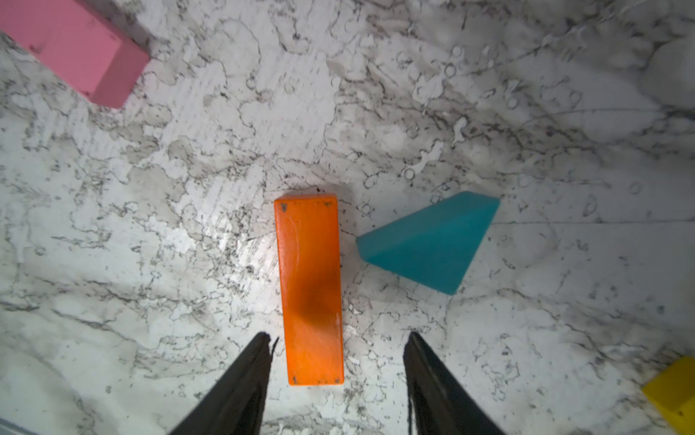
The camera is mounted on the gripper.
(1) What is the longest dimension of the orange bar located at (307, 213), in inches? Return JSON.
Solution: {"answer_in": 3.5}
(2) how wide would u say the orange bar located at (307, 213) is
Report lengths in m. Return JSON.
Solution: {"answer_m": 0.027}
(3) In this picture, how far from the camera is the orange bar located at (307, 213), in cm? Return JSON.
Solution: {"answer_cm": 10.8}
